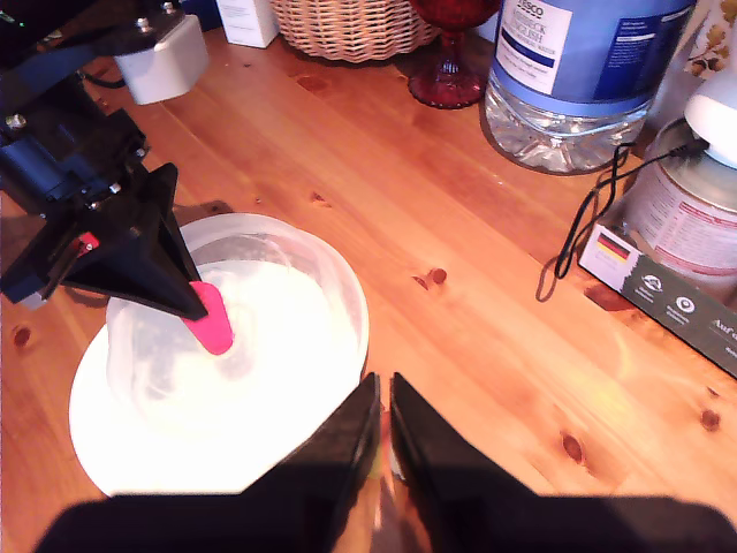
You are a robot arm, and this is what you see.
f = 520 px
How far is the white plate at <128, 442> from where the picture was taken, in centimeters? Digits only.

34.7

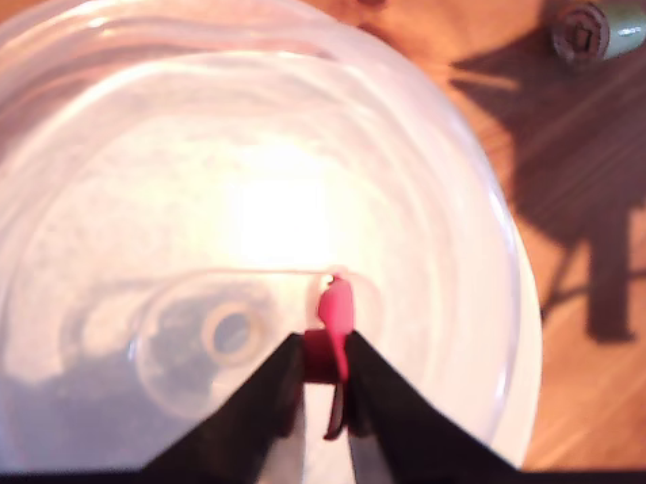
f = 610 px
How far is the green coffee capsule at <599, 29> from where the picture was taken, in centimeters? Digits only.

24.2

